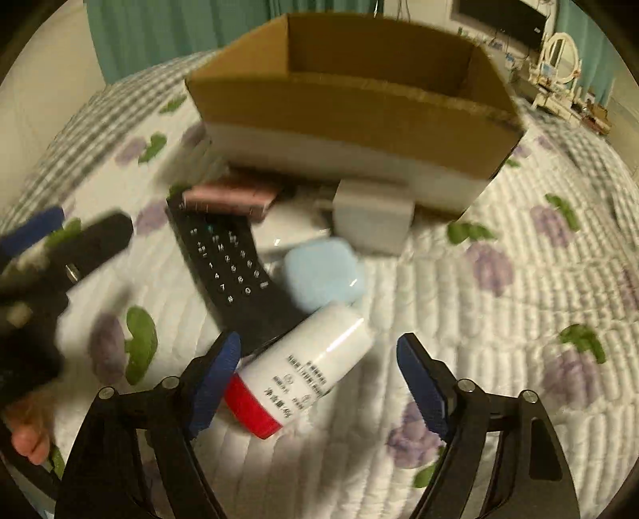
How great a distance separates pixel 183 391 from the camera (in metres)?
0.067

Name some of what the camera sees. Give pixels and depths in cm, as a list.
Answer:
- quilted bedspread (499, 319): 12.8 cm
- open cardboard box (360, 108): 11.0 cm
- red cap (253, 409): 9.3 cm
- white charger block (372, 220): 15.5 cm
- black remote control (236, 276): 14.3 cm
- pink booklet (232, 198): 15.5 cm

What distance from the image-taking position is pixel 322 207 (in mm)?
175

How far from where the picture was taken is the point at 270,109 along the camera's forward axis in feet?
0.410

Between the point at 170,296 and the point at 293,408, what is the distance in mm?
105

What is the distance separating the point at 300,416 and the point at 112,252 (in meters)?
0.122

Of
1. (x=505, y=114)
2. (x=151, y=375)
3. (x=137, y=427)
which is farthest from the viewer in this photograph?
(x=151, y=375)

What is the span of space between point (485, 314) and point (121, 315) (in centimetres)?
24.2

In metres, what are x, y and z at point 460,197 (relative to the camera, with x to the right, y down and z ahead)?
(0.100, -0.050, 0.149)

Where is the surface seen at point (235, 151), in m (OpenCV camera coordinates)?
(-0.068, -0.094, 0.175)

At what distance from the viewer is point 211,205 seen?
0.505ft

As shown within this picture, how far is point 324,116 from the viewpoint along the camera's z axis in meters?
0.121

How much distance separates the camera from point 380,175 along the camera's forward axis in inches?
6.02

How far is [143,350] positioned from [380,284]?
0.159 meters

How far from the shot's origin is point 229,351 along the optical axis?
97mm

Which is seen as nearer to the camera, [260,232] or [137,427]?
[137,427]

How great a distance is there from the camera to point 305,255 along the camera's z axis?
0.158m

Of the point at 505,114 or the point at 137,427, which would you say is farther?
the point at 505,114
